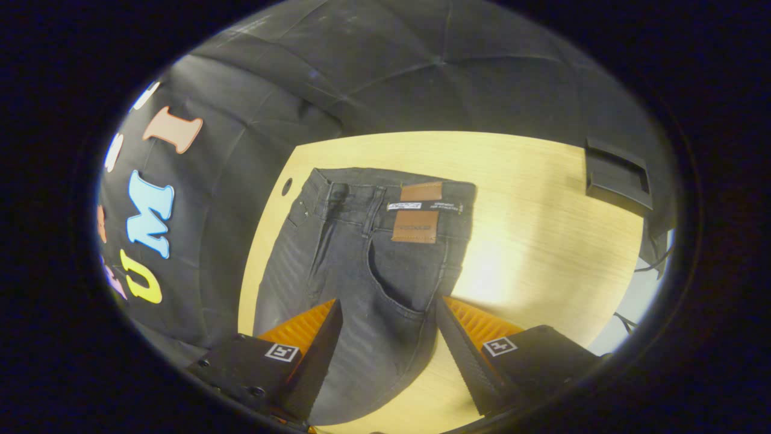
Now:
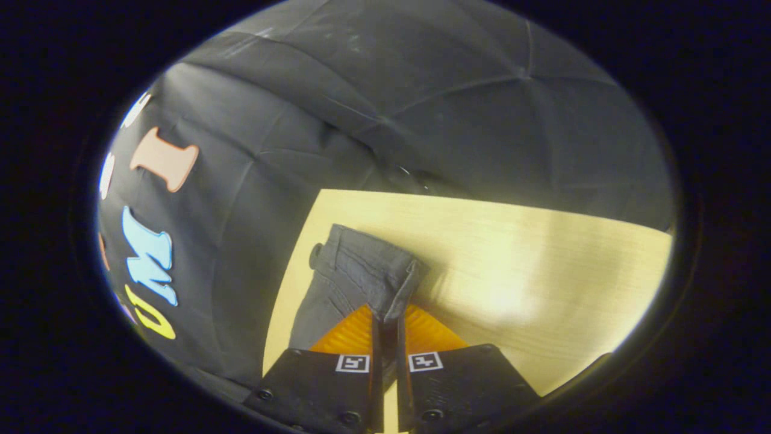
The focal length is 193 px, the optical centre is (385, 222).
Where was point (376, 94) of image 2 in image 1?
[338, 80]
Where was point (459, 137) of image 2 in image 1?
[397, 109]
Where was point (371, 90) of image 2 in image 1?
[334, 77]
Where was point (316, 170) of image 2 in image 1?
[295, 134]
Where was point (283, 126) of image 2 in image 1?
[271, 102]
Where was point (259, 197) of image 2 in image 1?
[249, 155]
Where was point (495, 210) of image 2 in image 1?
[371, 140]
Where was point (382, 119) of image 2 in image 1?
[342, 97]
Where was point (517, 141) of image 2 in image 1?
[440, 111]
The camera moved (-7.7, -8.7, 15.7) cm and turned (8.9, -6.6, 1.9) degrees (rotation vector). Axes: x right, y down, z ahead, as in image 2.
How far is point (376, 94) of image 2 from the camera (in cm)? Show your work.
In image 1: (338, 80)
Lens distortion: too large to triangulate
Estimated depth ≈ 29.9 cm
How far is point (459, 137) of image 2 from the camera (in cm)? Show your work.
In image 1: (397, 109)
Lens distortion: too large to triangulate
Estimated depth ≈ 34.4 cm
